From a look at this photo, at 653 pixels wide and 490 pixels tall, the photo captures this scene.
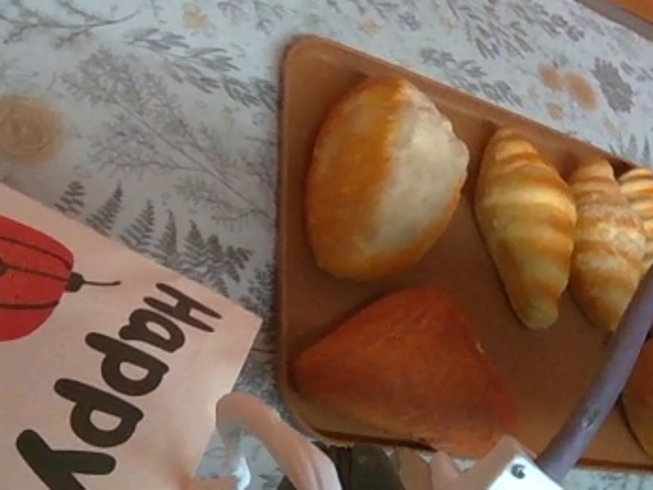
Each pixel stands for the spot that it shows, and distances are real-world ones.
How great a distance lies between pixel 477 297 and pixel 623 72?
0.37m

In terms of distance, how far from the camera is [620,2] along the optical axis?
80.8 cm

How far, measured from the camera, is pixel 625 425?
20.66 inches

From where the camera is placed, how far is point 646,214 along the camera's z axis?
1.900 feet

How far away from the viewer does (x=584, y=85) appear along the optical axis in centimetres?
67.9

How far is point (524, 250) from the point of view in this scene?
1.626 feet

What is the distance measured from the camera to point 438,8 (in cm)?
60.1

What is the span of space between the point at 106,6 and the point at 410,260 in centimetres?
23.2

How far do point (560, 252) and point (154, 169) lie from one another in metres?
0.28

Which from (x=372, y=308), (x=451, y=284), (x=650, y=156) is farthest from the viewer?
(x=650, y=156)

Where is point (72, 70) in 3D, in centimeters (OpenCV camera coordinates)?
(-13.9, -9.6, 39.7)

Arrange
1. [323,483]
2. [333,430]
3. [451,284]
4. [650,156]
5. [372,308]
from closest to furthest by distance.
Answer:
[323,483] → [333,430] → [372,308] → [451,284] → [650,156]

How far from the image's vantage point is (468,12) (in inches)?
24.50

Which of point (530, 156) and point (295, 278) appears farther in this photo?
point (530, 156)

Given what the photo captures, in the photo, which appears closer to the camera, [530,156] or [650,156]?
[530,156]

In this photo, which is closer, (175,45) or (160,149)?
(160,149)

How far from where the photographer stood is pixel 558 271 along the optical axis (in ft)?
1.64

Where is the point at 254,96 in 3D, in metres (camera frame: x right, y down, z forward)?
(-0.046, -0.094, 0.460)

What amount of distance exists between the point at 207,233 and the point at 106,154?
6.9 cm

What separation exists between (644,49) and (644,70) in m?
0.03

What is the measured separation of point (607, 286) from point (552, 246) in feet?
0.22

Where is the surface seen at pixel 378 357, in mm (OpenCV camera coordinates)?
(27, 59, 390)

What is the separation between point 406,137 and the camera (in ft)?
1.38
